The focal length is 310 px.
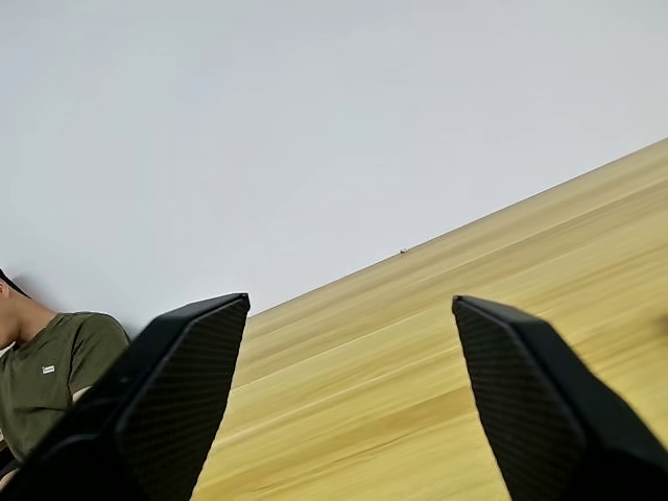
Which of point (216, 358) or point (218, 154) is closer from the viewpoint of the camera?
point (216, 358)

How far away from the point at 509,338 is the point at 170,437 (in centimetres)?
7.1

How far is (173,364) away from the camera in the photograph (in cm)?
6.2

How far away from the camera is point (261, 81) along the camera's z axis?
66.2cm

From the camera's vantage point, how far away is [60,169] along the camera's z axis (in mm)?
713

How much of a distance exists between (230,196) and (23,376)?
67.9cm

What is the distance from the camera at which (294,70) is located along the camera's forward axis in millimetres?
655

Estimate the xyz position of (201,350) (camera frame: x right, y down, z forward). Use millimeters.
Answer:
(-31, 18, 72)

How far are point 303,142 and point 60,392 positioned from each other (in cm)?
83.8

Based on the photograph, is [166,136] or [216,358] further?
[166,136]

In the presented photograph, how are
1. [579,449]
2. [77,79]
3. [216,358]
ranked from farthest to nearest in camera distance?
[77,79] > [216,358] > [579,449]

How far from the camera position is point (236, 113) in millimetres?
680

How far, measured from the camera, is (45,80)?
0.641 meters

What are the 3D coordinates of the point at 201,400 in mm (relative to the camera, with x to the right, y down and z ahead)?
(-32, 30, 73)

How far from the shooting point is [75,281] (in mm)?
812

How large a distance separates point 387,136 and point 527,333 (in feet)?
2.320

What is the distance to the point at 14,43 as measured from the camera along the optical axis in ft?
2.021

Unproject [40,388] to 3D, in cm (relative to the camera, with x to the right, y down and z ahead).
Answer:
(-73.1, 28.6, 76.4)

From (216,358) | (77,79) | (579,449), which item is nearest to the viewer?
(579,449)

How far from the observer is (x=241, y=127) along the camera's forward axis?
688mm

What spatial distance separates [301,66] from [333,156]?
0.185 m

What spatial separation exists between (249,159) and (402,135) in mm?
342
